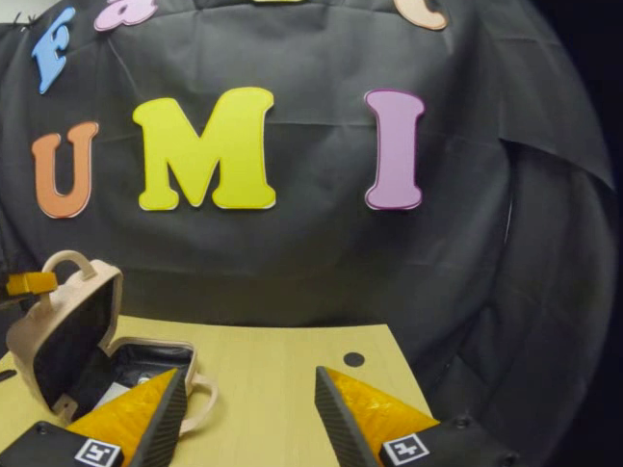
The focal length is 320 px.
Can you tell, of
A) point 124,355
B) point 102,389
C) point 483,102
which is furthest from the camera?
point 483,102

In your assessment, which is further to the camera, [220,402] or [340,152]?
[340,152]

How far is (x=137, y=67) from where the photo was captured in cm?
65.3

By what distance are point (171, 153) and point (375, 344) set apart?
0.78 meters

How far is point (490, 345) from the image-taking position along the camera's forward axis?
915 mm

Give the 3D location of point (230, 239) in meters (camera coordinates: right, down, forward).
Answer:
(-0.196, 0.013, 0.757)

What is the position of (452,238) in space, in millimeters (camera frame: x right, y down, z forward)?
(400, 3, 837)

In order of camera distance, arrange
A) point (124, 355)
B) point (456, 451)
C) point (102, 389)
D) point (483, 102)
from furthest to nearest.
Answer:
point (483, 102), point (124, 355), point (102, 389), point (456, 451)

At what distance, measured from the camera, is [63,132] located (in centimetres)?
68.7

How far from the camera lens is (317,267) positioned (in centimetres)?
80.6

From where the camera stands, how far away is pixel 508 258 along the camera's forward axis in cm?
89.6

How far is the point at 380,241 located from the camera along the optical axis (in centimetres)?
80.9

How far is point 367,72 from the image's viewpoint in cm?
69.0

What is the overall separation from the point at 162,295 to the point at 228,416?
449 millimetres

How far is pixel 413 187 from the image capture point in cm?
76.6

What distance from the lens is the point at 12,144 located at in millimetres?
678

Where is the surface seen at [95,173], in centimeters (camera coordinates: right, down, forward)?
(-58.6, -21.4, 72.6)

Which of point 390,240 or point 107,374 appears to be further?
point 390,240

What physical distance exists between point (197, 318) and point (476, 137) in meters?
1.00

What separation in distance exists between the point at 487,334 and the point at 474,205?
1.659 feet

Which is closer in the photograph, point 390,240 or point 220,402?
point 220,402

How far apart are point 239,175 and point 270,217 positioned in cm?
13.3

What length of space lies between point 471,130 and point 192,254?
86.7cm
